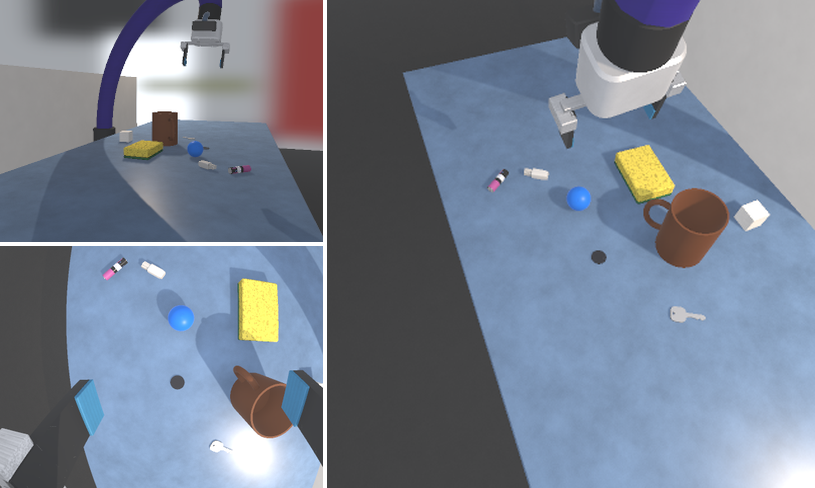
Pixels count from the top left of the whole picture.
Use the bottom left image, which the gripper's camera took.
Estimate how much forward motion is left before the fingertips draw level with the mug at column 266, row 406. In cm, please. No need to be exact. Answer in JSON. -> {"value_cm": 20}
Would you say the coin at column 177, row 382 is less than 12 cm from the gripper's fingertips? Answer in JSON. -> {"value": false}
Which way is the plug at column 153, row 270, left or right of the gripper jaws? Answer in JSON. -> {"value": "left"}
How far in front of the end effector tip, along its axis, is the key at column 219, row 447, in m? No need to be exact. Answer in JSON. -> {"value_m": 0.18}
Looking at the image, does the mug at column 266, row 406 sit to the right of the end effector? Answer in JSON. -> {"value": true}
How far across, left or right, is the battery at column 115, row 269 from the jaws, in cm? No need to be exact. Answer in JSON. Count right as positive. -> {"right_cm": -13}
